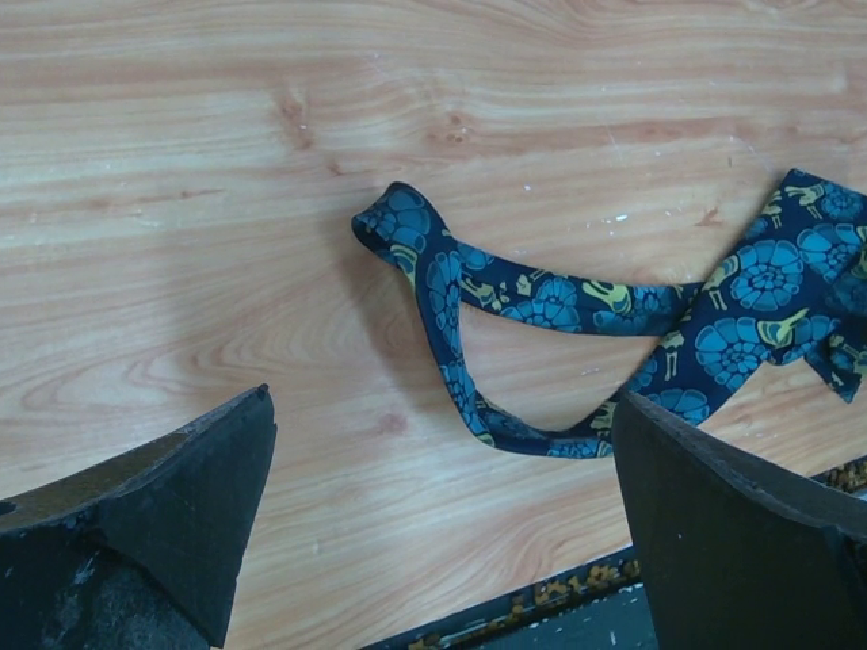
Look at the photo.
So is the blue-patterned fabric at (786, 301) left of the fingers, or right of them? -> right
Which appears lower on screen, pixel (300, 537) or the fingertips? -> pixel (300, 537)
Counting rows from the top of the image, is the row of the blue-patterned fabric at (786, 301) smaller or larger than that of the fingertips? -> smaller
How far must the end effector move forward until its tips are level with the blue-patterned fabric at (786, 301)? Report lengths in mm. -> 166 mm
